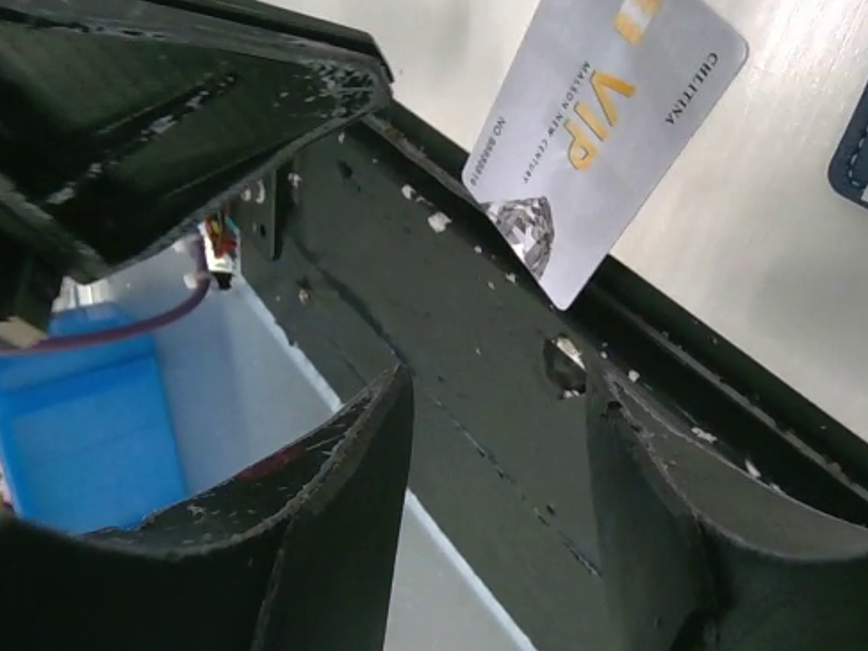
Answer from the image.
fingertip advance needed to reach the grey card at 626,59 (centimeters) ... 5.9
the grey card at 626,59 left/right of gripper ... right
